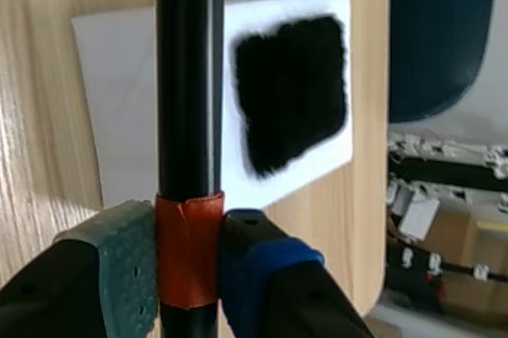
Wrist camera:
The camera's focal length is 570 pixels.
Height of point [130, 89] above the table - 4.3 cm
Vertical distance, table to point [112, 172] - 1.6 cm
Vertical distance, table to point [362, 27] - 0.0 cm
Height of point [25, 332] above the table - 20.3 cm
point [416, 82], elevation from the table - 2.4 cm
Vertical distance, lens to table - 26.8 cm
